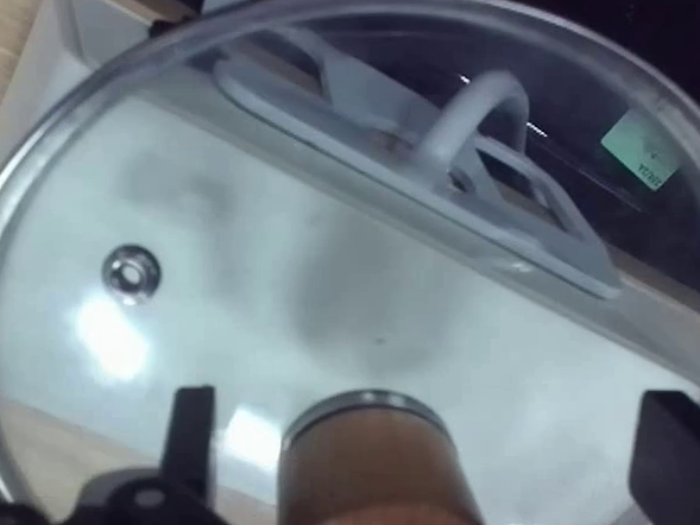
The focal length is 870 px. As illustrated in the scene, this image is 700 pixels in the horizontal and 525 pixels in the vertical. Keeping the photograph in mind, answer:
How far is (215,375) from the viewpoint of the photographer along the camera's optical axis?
195mm

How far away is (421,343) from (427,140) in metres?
0.056

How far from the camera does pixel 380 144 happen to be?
8.30 inches

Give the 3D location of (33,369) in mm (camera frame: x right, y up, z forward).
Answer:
(-71, -24, 189)

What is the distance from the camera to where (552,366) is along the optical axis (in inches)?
8.04

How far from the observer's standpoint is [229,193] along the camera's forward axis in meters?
0.178

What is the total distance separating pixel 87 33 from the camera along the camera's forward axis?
0.182 meters

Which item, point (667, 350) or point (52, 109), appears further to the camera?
point (667, 350)

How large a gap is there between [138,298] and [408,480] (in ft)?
0.242

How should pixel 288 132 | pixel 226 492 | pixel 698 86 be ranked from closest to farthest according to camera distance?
1. pixel 288 132
2. pixel 226 492
3. pixel 698 86

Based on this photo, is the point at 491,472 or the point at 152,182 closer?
the point at 152,182

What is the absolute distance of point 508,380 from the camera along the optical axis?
20.4 centimetres

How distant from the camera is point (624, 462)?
21.8 cm

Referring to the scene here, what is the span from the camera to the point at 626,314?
0.219 meters

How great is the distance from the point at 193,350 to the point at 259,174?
44mm

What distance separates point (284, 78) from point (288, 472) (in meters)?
0.098

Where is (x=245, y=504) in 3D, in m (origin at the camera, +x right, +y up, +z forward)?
(-0.026, -0.060, 0.211)

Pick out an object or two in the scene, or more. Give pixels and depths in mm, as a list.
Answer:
- knob (385, 520): 138 mm
- lid (361, 298): 191 mm
